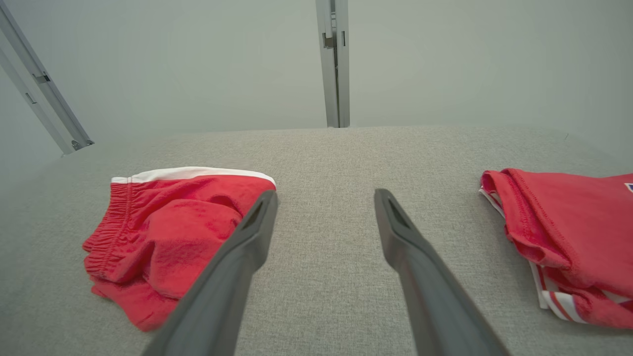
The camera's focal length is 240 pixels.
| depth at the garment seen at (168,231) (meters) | 0.20 |
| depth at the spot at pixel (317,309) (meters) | 0.19 |
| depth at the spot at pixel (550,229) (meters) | 0.18 |
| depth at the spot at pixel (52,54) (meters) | 0.76 |
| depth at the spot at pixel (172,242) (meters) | 0.19 |
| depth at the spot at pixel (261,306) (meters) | 0.20 |
